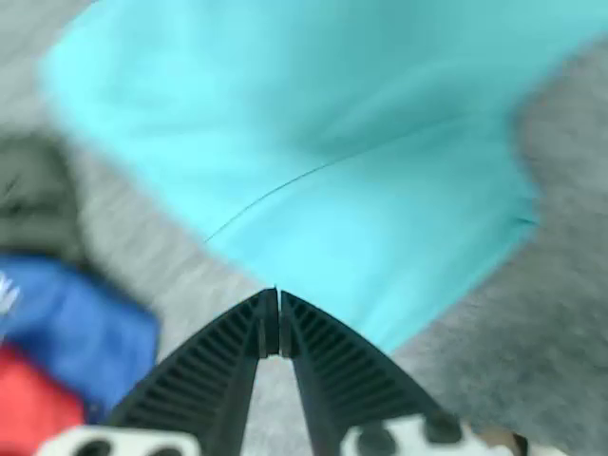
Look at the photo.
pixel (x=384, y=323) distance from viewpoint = 8 inches
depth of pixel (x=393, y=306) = 8 inches
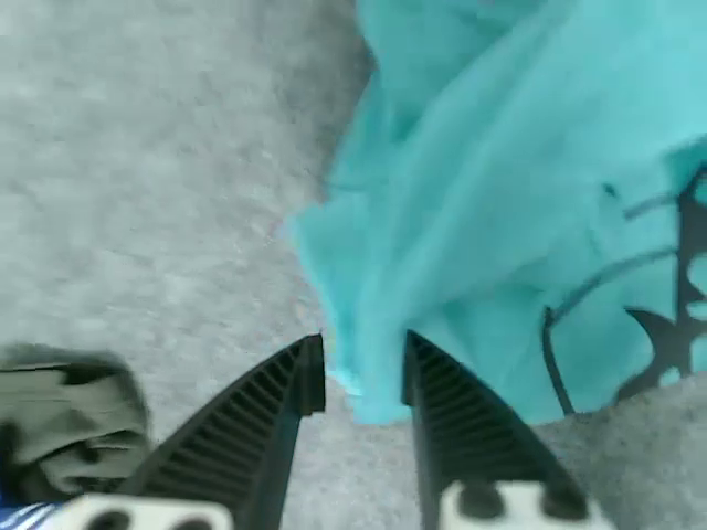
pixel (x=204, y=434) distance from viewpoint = 4 inches
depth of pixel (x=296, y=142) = 9 inches
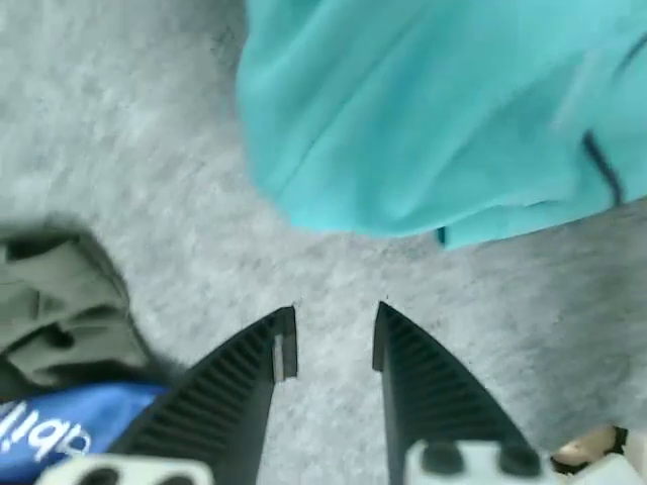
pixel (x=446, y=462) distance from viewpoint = 3 inches
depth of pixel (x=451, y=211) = 7 inches
